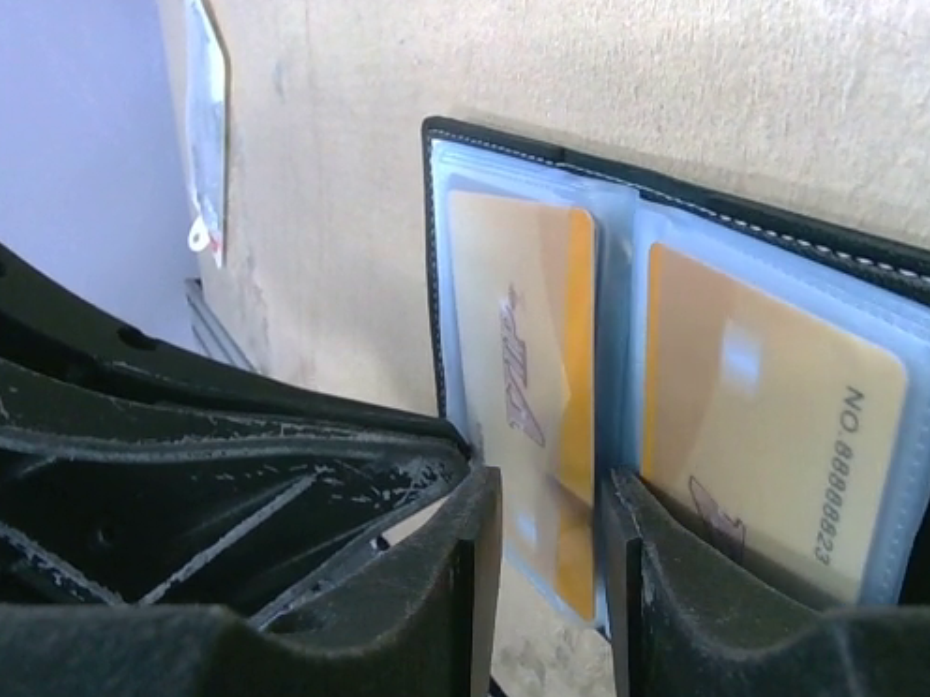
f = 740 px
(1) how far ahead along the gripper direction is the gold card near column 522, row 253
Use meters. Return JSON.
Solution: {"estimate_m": 0.03}
